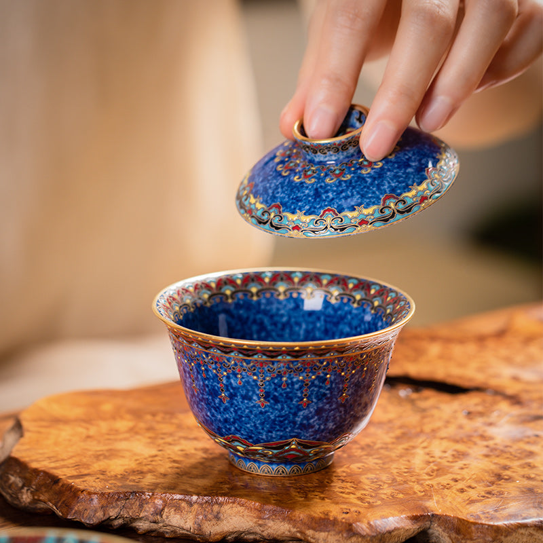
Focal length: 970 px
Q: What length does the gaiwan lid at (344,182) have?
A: About 7 cm
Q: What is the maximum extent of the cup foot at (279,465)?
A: About 3 cm
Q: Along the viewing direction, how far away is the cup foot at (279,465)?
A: About 32 cm
